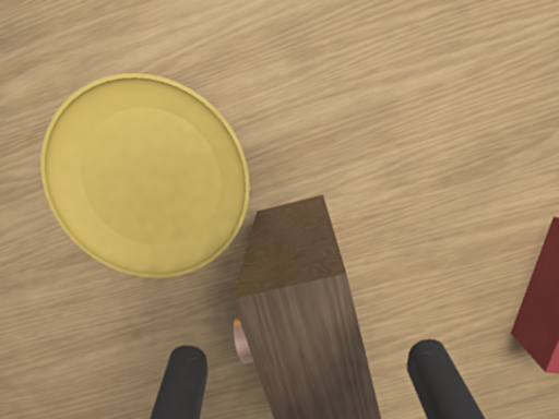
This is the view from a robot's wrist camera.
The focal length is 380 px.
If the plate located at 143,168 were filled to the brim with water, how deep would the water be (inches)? 0.4 in
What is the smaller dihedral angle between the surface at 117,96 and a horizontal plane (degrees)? 21 deg
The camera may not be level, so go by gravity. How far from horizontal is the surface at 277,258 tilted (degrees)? 90 deg
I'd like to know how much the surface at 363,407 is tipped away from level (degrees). 0 deg
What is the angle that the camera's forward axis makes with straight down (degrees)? 18 deg
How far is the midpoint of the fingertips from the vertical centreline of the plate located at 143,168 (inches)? 4.3 in
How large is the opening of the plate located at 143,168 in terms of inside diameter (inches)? 5.5 in
